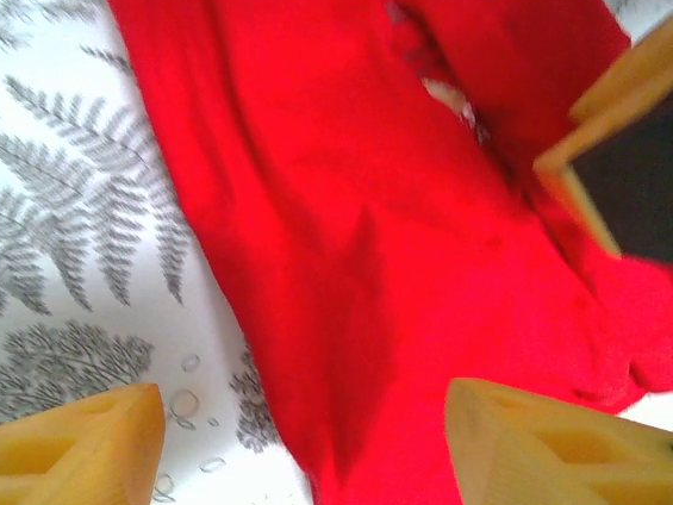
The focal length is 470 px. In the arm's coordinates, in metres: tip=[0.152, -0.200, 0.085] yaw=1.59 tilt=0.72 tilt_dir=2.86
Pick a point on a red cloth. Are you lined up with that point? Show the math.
Red cloth: pixel (393, 257)
Spot straight below the gripper: (256, 377)
Gap right in the image ≈ 0.043 m
Gap up in the image ≈ 0.038 m
Image right, in the arm's axes = (cos(yaw), sin(yaw)) = (cos(1.59), sin(1.59)) = (-0.019, 1.000)
Image up, in the arm's axes = (-sin(yaw), cos(yaw)) = (-1.000, -0.019)
Move = gap right × image right + gap up × image up = 0.043 × (-0.019, 1.000) + 0.038 × (-1.000, -0.019) = (-0.039, 0.042) m
Goal = tip + move = (0.152, -0.200) + (-0.039, 0.042) = (0.113, -0.158) m
Distance to move = √((-0.039)² + 0.042²) = 0.057 m
Lined up (within 0.02 m)? 0.057 ≥ 0.02, so no
